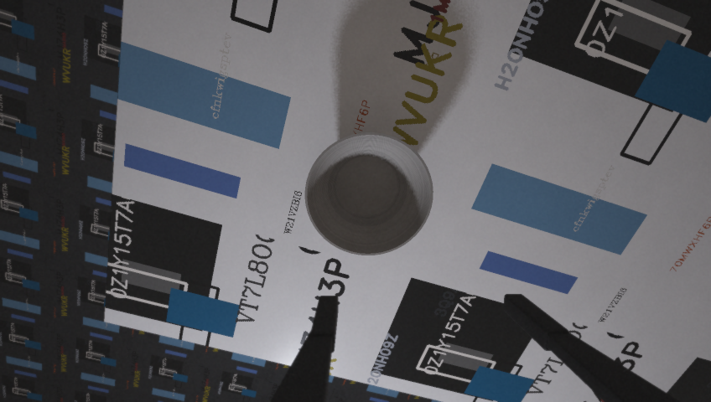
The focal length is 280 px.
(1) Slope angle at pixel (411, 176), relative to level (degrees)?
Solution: 60 degrees
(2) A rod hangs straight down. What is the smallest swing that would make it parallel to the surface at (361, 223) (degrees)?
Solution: 31 degrees
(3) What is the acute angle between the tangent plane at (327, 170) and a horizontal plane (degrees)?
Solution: 60 degrees
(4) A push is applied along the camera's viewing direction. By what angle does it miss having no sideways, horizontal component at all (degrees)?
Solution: 17 degrees
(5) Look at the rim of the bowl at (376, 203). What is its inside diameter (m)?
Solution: 0.091 m
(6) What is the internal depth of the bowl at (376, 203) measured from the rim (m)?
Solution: 0.035 m
